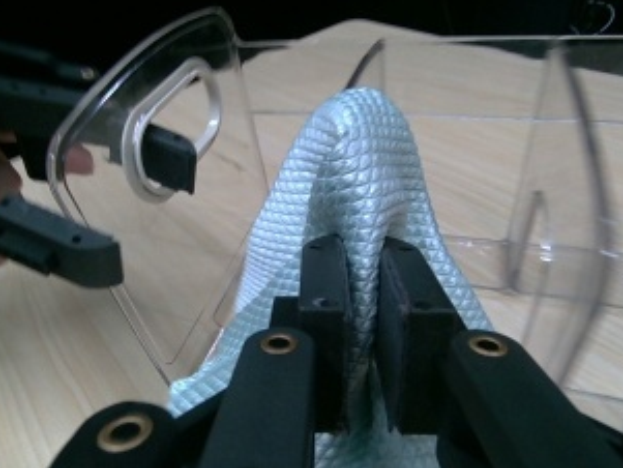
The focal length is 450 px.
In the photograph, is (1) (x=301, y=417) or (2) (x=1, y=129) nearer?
(1) (x=301, y=417)

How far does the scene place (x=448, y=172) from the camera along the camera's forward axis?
1.137 ft

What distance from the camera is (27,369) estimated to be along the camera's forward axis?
250mm

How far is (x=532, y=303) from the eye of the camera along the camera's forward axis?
0.810 feet

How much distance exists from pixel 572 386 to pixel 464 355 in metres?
0.186

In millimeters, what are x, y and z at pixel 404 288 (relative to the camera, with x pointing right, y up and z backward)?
(16, -9, -76)

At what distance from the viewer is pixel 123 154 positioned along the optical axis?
176 mm

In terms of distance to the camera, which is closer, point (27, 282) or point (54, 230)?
point (54, 230)

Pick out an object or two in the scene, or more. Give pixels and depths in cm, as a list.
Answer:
- cloth (354,177): 9.6 cm

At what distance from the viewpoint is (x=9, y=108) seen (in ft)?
0.581

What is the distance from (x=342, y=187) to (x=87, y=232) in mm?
89

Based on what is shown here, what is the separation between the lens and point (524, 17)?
1452 millimetres

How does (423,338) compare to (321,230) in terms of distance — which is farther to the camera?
(321,230)

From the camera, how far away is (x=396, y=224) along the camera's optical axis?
0.333 feet

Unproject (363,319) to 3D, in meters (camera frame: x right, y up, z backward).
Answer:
(0.010, -0.017, -0.090)

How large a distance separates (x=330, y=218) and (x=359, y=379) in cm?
3.5

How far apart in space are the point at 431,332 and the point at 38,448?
0.746 feet

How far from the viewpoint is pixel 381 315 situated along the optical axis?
0.085m
